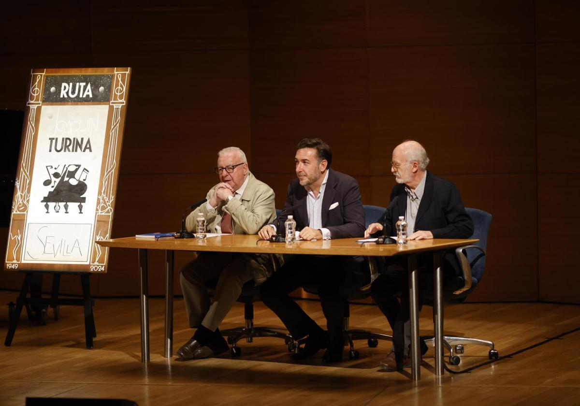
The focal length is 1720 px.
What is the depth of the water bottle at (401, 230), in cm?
906.3
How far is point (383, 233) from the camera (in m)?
9.071
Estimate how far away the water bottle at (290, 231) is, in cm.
951.6
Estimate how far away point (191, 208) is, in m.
10.203
